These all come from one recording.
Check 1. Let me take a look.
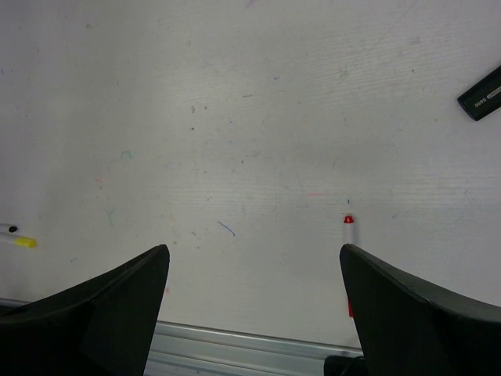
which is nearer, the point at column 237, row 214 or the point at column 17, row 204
The point at column 237, row 214

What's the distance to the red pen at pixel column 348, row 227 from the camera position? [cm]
About 30.1 cm

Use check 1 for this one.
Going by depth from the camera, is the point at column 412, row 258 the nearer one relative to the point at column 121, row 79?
Yes

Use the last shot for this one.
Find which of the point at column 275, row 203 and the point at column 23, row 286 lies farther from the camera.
The point at column 23, row 286

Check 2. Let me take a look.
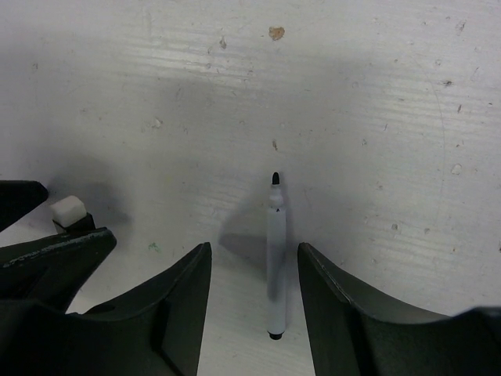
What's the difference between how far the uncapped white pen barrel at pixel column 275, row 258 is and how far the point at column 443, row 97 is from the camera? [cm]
About 3.4 cm

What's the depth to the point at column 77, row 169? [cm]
About 17.0 cm

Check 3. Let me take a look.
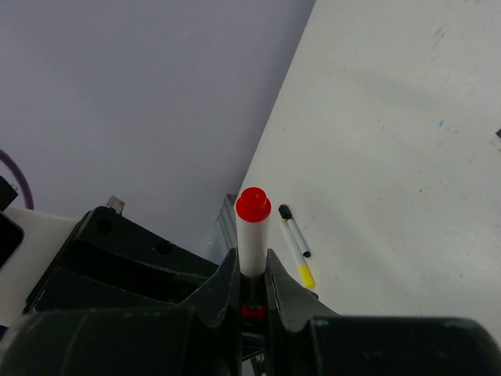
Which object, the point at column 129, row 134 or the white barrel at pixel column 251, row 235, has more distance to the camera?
The point at column 129, row 134

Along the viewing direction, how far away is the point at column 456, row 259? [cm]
About 24.4 cm

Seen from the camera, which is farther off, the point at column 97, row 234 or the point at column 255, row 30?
The point at column 255, row 30

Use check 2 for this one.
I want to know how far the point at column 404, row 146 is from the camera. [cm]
About 13.0 cm

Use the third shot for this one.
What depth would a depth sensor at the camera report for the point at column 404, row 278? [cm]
About 28.2 cm

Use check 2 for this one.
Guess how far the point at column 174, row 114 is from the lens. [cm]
About 14.9 cm

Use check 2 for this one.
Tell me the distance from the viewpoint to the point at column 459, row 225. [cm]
About 13.2 cm

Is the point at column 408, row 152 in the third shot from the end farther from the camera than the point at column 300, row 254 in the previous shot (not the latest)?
Yes

